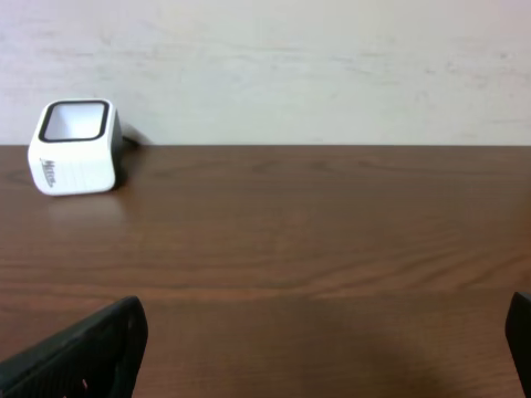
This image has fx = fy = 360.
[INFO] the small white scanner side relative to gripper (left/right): left
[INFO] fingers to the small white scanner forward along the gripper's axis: 33.6 centimeters
